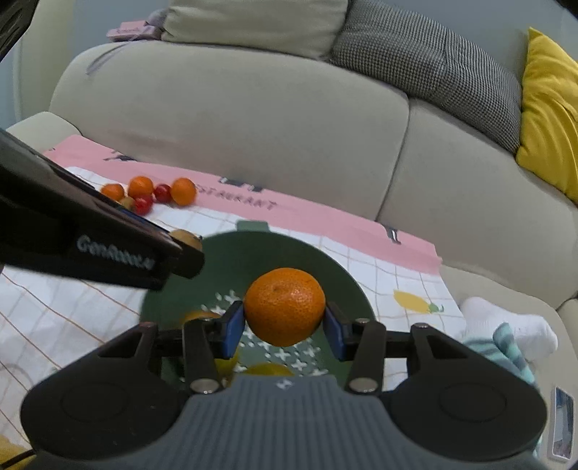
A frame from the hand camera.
At what distance from the camera does the spot at (244, 153) appear?
490 mm.
At what distance from the camera does the spot at (237, 430) appear?
42 mm.
At what distance from the camera does the spot at (344, 44) appear?
441 mm.
At what distance from the camera does the spot at (104, 315) appear?
224 mm.
At what distance from the camera does the spot at (182, 152) appear?
500 mm.
At what distance from the camera does the spot at (211, 396) appear?
52 mm.
If I drew a straight line from the spot at (182, 152) to the spot at (104, 315), how long would it be?
380 mm.
What's the camera's distance to the spot at (505, 294)?
463 mm.
